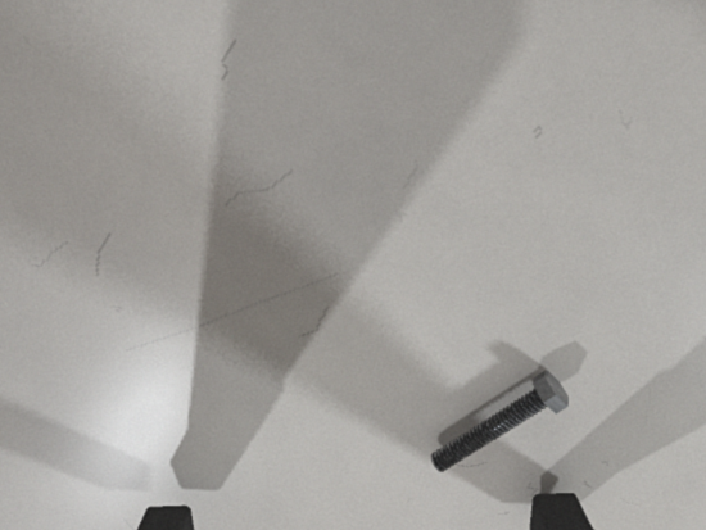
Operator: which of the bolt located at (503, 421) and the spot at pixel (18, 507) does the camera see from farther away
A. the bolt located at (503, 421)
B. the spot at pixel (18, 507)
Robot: B
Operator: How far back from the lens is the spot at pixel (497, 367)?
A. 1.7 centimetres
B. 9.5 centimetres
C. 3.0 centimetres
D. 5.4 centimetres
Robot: B
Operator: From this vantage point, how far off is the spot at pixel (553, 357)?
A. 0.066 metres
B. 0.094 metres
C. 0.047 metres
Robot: B
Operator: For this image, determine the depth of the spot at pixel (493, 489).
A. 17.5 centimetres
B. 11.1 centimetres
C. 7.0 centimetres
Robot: B
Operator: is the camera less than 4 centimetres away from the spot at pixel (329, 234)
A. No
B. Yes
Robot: A
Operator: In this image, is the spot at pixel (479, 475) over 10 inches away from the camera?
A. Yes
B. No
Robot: B
